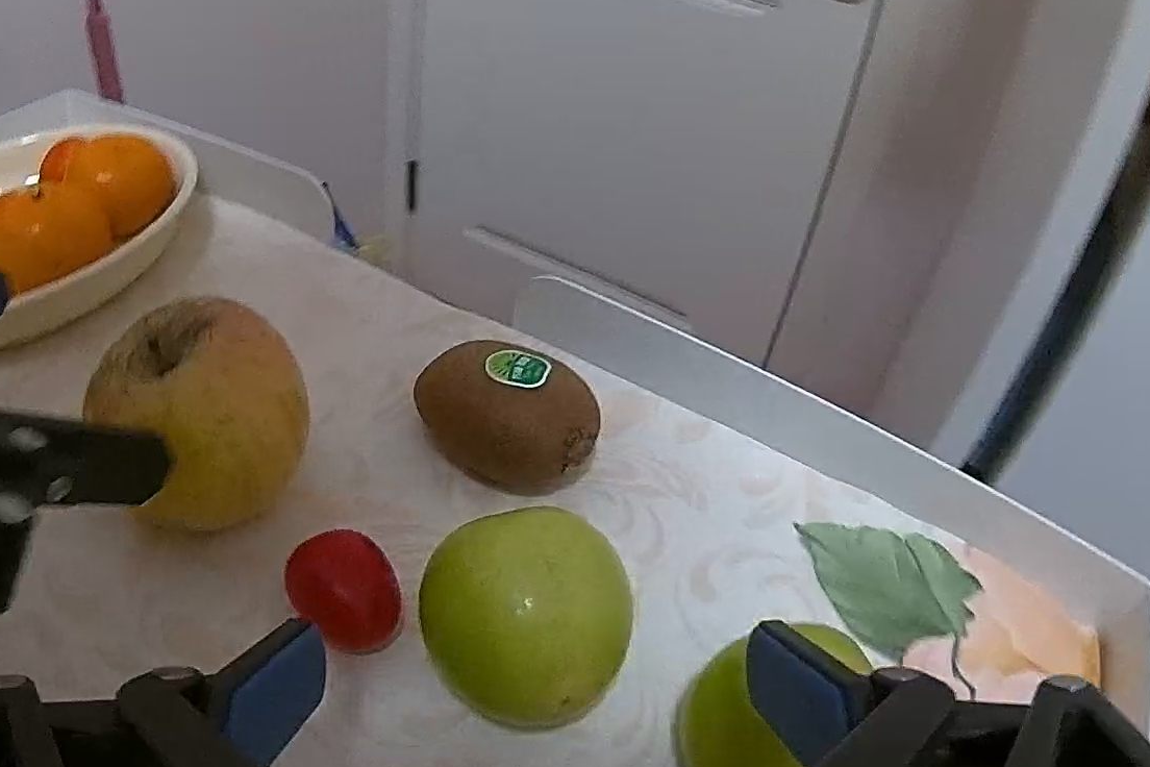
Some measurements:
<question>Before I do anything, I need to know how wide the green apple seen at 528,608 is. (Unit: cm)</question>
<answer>5.3cm</answer>
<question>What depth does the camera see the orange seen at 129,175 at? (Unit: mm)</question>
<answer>320mm</answer>
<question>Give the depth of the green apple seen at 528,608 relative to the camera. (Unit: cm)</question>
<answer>17.9cm</answer>
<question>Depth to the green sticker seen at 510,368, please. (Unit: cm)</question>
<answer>25.0cm</answer>
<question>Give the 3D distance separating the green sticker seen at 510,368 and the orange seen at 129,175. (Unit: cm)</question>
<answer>22.5cm</answer>
